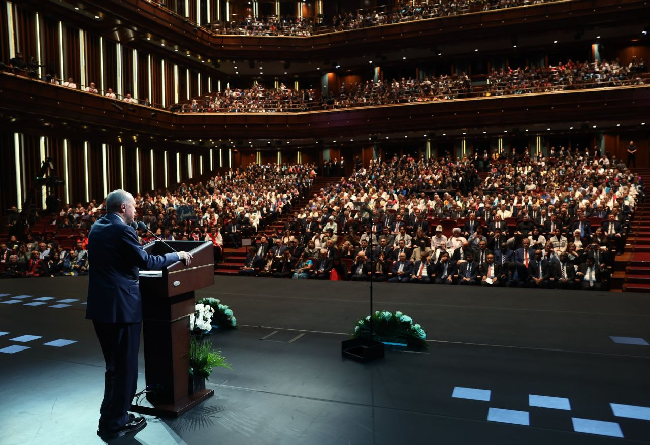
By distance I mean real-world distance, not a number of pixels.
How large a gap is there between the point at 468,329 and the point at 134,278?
3.14m

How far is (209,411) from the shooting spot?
2.72 m

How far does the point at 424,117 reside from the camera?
18312 mm

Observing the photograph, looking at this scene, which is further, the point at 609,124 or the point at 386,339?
the point at 609,124

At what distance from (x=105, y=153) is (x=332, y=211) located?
11024 mm

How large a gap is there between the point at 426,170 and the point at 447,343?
12.0 metres

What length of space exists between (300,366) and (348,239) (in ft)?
21.7

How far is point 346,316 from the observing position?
5195mm

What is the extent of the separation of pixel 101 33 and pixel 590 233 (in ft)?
57.0

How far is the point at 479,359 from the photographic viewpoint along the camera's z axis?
359cm

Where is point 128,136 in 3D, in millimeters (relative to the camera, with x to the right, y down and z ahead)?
(-7542, -3288, 18469)

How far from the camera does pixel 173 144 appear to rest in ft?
72.0

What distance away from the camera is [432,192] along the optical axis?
1377 centimetres

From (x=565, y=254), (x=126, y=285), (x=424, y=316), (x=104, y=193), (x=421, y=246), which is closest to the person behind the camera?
(x=126, y=285)

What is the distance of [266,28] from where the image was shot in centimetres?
2220

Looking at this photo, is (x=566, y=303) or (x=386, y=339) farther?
(x=566, y=303)

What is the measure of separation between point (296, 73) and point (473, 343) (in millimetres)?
22144

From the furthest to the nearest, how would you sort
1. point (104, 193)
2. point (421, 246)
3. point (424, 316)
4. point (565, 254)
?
point (104, 193)
point (421, 246)
point (565, 254)
point (424, 316)

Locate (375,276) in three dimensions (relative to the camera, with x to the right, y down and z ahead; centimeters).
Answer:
(91, 98, 875)

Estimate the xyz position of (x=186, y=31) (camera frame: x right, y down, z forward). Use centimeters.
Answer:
(-558, -771, 1939)

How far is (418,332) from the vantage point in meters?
3.94

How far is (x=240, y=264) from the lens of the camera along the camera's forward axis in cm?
1119

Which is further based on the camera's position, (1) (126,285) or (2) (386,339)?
(2) (386,339)
